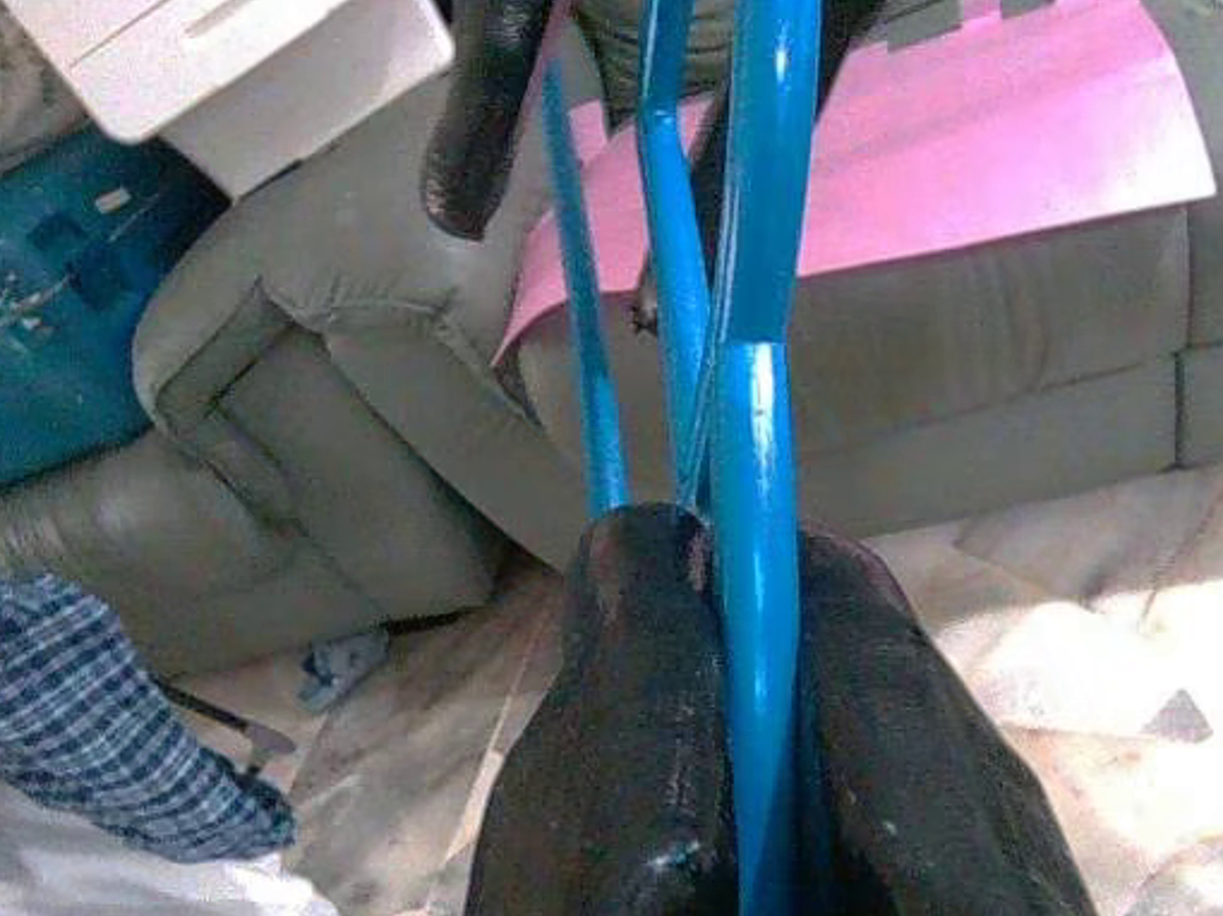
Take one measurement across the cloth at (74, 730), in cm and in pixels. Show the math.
Real span: about 12.0 cm
Edges: (46, 803), (117, 622)
Apparent span = sqrt((117 - 46)^2 + (803 - 622)^2) = 194 px
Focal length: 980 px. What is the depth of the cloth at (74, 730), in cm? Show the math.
Distance from the camera = focal length * real span / apparent span = 980 * 12.0 / 194 = 60.6 cm
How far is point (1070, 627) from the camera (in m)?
0.921
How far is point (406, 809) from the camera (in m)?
1.067
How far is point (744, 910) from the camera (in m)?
0.065
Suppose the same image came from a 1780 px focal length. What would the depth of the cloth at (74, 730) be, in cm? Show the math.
Distance from the camera = focal length * real span / apparent span = 1780 * 12.0 / 194 = 110.1 cm
